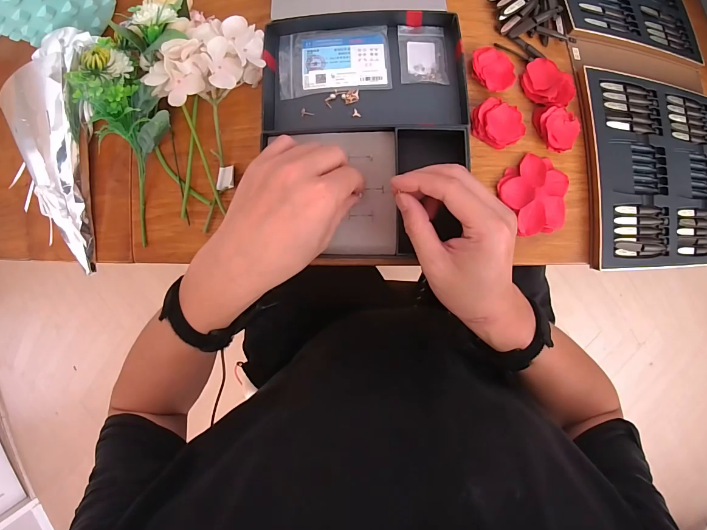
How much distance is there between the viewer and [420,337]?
39.7 centimetres

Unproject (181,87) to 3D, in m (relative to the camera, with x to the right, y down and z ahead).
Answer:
(-0.158, -0.166, 0.293)

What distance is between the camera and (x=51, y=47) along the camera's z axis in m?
0.28

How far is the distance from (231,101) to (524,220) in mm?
338

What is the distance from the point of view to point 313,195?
0.849ft

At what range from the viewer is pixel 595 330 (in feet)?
3.30

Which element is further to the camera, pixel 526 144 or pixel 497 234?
pixel 526 144

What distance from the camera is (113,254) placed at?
0.42 metres

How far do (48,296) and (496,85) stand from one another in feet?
5.66

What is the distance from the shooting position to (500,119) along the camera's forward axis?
33.7cm

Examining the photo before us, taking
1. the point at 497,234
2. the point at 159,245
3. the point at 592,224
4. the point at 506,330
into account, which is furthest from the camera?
the point at 159,245

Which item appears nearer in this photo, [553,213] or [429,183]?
[429,183]

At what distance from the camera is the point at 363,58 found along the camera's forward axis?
0.35m

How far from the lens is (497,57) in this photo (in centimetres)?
32.8

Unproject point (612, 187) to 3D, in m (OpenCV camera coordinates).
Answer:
(0.282, -0.080, 0.328)

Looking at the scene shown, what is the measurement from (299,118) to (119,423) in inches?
14.42

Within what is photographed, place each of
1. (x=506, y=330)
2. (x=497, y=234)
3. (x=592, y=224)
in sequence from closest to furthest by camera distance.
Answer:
(x=497, y=234), (x=506, y=330), (x=592, y=224)

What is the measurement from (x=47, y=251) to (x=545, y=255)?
0.67 meters

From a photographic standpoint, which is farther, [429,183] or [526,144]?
[526,144]

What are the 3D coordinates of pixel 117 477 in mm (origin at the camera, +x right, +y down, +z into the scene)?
(-185, 176, 221)

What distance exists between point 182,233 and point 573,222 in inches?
17.36

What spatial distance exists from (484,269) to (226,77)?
273mm

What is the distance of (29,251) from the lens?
43.2cm
